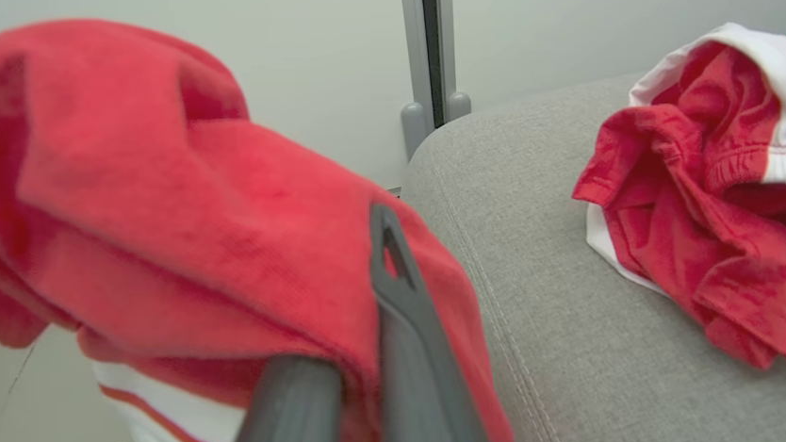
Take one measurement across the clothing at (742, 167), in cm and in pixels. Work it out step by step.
True span: about 13.7 cm
Endpoints: (700, 324), (779, 35)
Span in pixels = sqrt((779 - 700)^2 + (324 - 35)^2) = 300 px
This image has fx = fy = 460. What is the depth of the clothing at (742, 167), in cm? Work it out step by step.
Depth = focal length * true span / span in pixels = 460 * 13.7 / 300 = 21.0 cm
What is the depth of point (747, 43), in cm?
20.4
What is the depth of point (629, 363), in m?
0.23
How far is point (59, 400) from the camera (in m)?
0.69
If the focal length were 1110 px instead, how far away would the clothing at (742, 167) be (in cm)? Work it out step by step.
Depth = focal length * true span / span in pixels = 1110 * 13.7 / 300 = 50.7 cm
